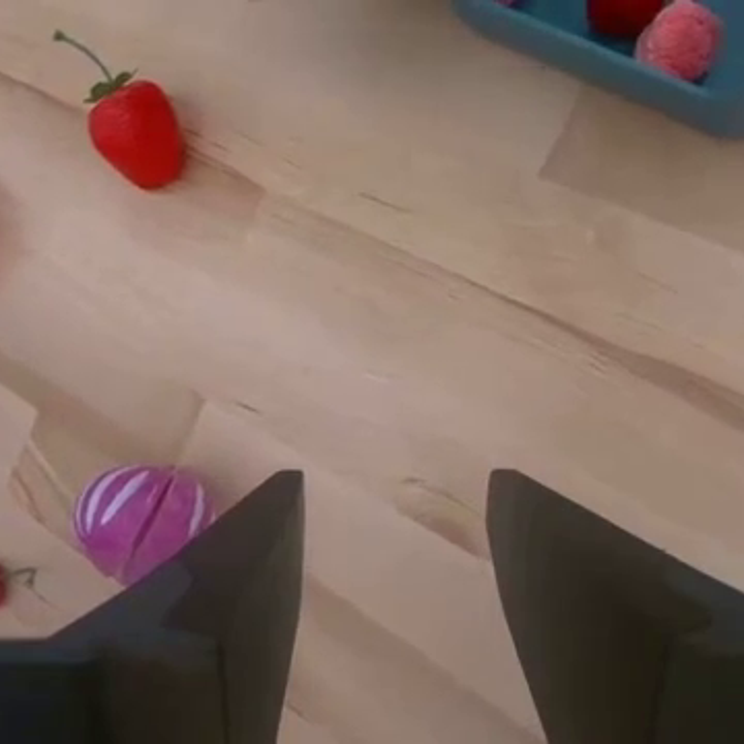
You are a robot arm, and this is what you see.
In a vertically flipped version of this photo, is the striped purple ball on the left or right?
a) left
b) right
a) left
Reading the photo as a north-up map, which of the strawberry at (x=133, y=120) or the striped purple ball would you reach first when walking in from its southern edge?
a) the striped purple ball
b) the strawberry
a) the striped purple ball
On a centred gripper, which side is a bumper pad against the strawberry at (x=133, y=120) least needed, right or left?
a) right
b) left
a) right
